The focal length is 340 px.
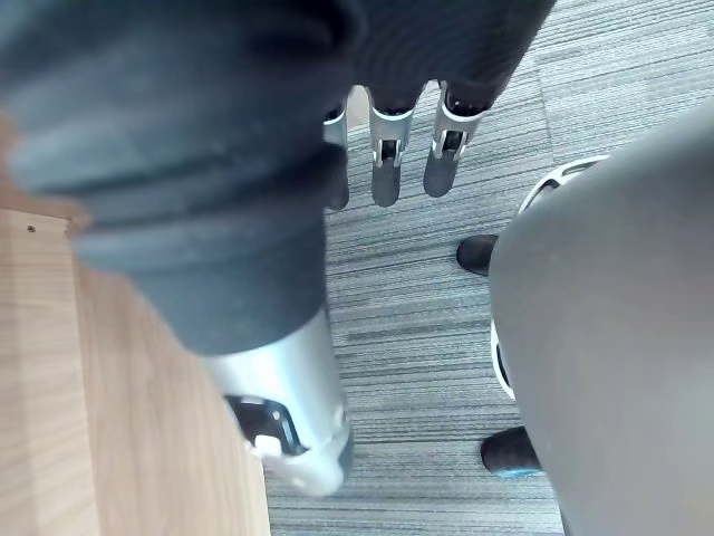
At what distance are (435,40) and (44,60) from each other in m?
0.059

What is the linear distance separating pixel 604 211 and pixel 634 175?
0.52 inches

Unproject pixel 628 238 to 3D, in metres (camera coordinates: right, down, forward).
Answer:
(0.090, -0.013, 0.108)

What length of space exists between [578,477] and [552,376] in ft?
0.128

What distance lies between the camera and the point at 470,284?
581 millimetres

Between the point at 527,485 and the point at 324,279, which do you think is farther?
the point at 527,485

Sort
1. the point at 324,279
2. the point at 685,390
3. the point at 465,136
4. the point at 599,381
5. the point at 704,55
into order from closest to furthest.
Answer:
the point at 324,279 < the point at 685,390 < the point at 599,381 < the point at 465,136 < the point at 704,55

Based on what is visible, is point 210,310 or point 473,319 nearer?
point 210,310

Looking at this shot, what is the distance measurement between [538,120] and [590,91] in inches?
3.29

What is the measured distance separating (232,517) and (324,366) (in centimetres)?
72.7

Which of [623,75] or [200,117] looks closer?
[200,117]

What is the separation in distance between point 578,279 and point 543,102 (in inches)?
22.49

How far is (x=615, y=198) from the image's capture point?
4.47 inches

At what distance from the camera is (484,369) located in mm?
572

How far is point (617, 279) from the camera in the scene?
0.363 feet

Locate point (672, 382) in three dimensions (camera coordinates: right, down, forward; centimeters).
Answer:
(9.5, 3.0, 9.9)

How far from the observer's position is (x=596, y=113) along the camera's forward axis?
1.749 ft

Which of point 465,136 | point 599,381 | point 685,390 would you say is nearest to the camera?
point 685,390

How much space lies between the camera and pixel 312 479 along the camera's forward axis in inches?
3.14

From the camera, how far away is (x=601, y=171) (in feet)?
0.404

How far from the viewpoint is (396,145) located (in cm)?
16.3

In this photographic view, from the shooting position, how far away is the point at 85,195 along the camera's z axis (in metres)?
0.043

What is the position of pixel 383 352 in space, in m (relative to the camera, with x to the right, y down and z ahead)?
(0.066, 0.131, 0.619)
